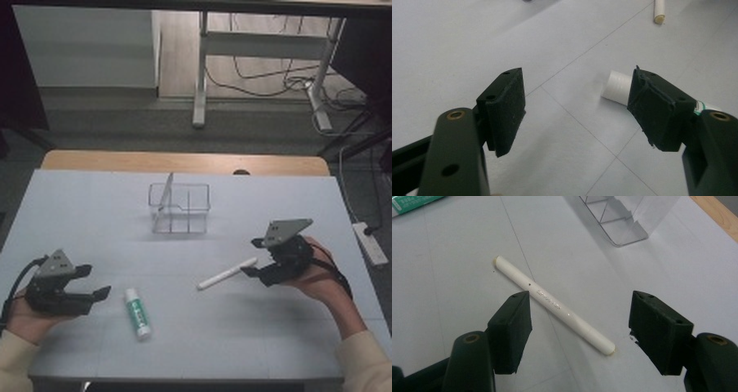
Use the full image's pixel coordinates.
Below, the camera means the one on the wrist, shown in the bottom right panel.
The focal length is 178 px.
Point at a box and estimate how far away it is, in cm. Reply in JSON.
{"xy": [620, 216], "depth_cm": 19.6}
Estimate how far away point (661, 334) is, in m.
0.074
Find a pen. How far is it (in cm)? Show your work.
Position in the image: (555, 304)
Edges: (494, 260), (613, 352)
Size in pixels = √((613 − 494)² + (352 − 260)²) = 150 px
Real size ≈ 14.5 cm
Distance from the camera = focal length × real size ÷ size in pixels = 178 × 14.5 ÷ 150 = 17.2 cm
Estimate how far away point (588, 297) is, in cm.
18.7
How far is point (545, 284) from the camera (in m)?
0.186
